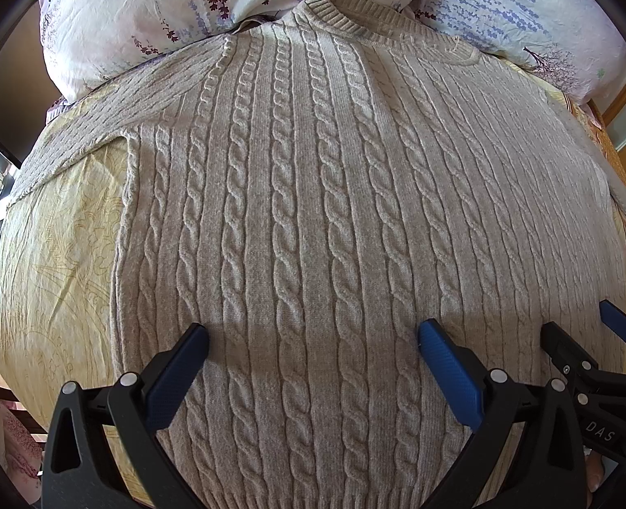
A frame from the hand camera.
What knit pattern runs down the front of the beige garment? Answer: Vertical twisted cables
Depth reading at the sweater @ (x=299, y=218)? A rough figure will do. Answer: I'd say 12 centimetres.
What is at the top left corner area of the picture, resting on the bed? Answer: It is a white pillow with a floral print.
How far back from the lens is the point at (x=495, y=195)? A rough figure will do. Answer: About 13 centimetres from the camera.
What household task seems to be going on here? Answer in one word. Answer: Folding
How much extra distance from the camera does the point at (x=476, y=106) have compared with the point at (x=408, y=333)? A rough figure will do. Answer: Roughly 5 centimetres.
